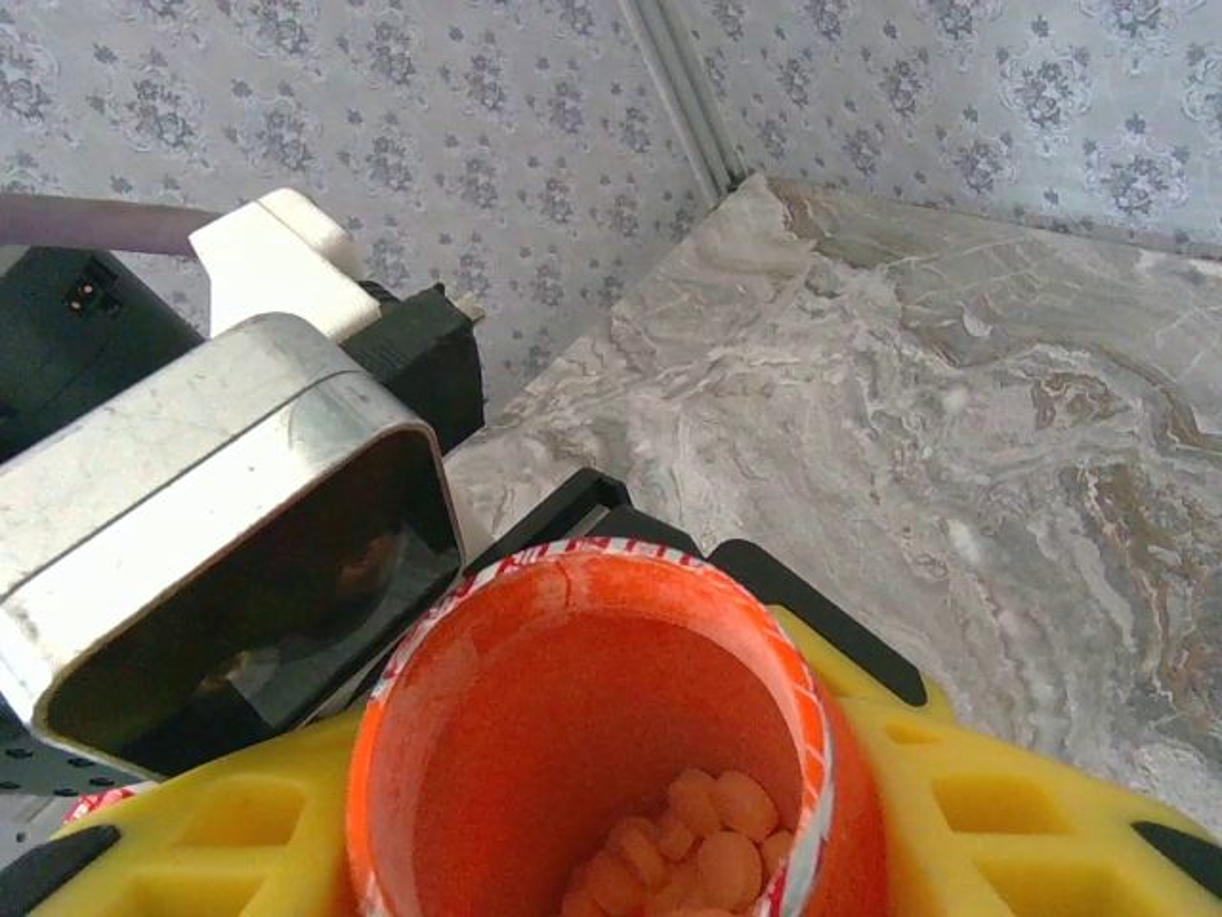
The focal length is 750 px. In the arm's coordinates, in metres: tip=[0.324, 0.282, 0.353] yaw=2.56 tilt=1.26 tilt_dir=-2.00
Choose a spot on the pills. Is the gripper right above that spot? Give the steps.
Pills: at (690, 853)
Where the gripper would land: (622, 741)
Error right in the image ≈ -0.001 m
Error up in the image ≈ -0.008 m
Image right, in the arm's axes = (cos(yaw), sin(yaw)) = (cos(2.56), sin(2.56)) = (-0.836, 0.549)
Image up, in the arm's axes = (-sin(yaw), cos(yaw)) = (-0.549, -0.836)
Move = error right × image right + error up × image up = -0.001 × (-0.836, 0.549) + (-0.008) × (-0.549, -0.836) = (0.005, 0.006) m
Goal = tip + move = (0.324, 0.282) + (0.005, 0.006) = (0.329, 0.288) m
Distance to move = √(0.005² + 0.006²) = 0.008 m
Lined up (within 0.02 m)? 0.008 < 0.02, so yes
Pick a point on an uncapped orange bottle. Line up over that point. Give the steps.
Uncapped orange bottle: at (571, 763)
Where the gripper would land: (622, 741)
Error right in the image ≈ -0.010 m
Error up in the image ≈ 0.001 m
Image right, in the arm's axes = (cos(yaw), sin(yaw)) = (cos(2.56), sin(2.56)) = (-0.836, 0.549)
Image up, in the arm's axes = (-sin(yaw), cos(yaw)) = (-0.549, -0.836)
Move = error right × image right + error up × image up = -0.010 × (-0.836, 0.549) + 0.001 × (-0.549, -0.836) = (0.008, -0.006) m
Goal = tip + move = (0.324, 0.282) + (0.008, -0.006) = (0.332, 0.276) m
Distance to move = √(0.008² + (-0.006)²) = 0.010 m
Lined up before moving (within 0.02 m)? 0.010 < 0.02, so yes
